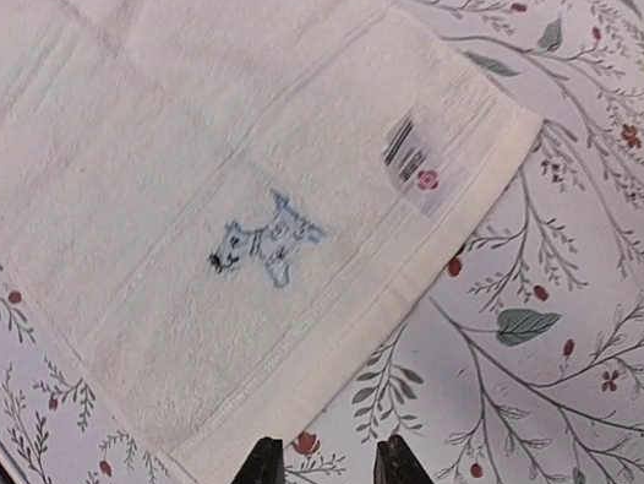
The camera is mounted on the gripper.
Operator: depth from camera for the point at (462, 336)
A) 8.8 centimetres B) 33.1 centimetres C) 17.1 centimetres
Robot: C
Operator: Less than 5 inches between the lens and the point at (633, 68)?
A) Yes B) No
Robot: B
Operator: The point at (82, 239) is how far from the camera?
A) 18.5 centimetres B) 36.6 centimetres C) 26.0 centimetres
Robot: A
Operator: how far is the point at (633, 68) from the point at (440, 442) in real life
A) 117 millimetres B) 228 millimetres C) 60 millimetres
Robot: B
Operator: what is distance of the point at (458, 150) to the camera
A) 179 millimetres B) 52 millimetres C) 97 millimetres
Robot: A
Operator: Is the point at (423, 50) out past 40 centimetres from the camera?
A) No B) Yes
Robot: A
